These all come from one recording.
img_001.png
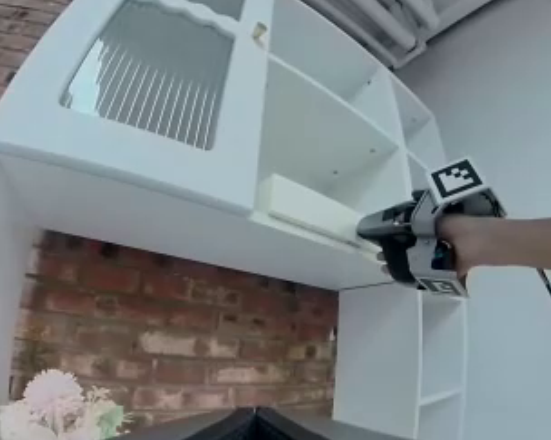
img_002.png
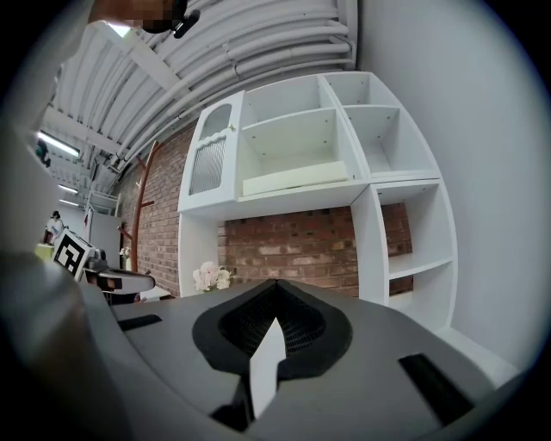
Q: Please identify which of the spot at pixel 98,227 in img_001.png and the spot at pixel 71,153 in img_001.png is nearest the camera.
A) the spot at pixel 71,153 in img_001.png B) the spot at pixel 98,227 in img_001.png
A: A) the spot at pixel 71,153 in img_001.png
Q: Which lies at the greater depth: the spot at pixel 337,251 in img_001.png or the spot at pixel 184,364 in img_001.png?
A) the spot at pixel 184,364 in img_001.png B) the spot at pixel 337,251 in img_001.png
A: A) the spot at pixel 184,364 in img_001.png
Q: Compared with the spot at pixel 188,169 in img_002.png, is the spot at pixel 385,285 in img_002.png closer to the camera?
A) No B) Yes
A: B) Yes
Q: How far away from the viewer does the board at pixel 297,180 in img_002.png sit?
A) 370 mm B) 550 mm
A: A) 370 mm
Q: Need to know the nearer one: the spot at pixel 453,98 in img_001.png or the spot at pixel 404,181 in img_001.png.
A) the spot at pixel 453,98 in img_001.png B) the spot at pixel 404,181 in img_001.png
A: B) the spot at pixel 404,181 in img_001.png
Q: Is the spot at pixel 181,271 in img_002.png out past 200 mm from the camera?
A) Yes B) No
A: A) Yes
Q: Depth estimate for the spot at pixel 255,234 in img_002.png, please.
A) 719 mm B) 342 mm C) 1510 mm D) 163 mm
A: A) 719 mm
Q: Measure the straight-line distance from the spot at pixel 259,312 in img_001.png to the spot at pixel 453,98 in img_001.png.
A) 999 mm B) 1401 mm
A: B) 1401 mm
